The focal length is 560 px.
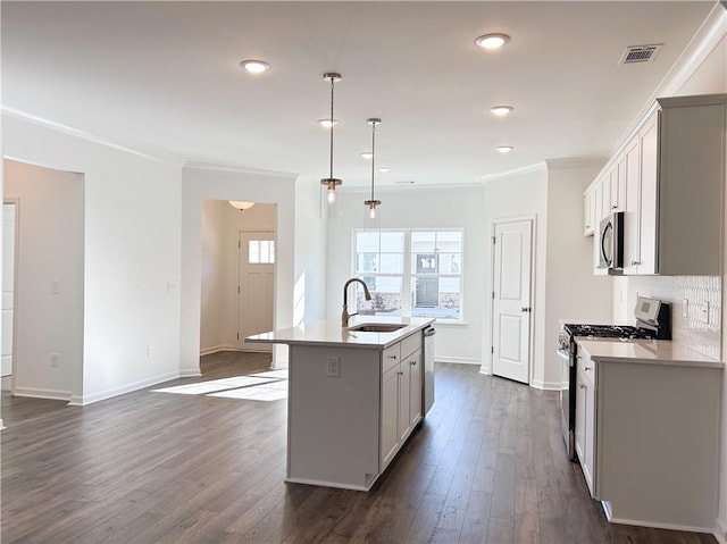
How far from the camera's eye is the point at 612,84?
362 centimetres

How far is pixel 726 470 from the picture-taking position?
264cm

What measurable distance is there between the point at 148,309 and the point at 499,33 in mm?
4733

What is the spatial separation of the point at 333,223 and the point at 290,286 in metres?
1.67

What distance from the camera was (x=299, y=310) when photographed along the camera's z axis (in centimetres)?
754

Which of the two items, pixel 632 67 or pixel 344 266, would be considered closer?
pixel 632 67

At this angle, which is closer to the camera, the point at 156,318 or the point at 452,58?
the point at 452,58

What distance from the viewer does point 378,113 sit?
431cm

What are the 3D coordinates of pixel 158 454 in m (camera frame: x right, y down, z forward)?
(-1.42, 1.27, 3.87)

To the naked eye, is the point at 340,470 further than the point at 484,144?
No

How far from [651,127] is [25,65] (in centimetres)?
364

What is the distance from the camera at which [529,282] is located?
21.1ft

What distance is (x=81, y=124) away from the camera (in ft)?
15.8

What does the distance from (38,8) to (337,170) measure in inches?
179

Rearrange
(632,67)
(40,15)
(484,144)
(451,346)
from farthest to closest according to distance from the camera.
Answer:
(451,346) → (484,144) → (632,67) → (40,15)

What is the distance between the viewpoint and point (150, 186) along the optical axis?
6.06 metres

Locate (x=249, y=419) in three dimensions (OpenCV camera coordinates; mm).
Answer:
(-975, 1262, 4770)

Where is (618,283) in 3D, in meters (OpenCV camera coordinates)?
(2.60, 0.12, 5.68)

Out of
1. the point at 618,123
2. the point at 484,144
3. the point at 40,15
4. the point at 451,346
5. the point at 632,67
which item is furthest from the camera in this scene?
the point at 451,346

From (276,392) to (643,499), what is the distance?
382cm

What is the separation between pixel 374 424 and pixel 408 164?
12.6ft

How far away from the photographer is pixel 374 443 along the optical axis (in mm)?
3262

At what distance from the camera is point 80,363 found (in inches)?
206
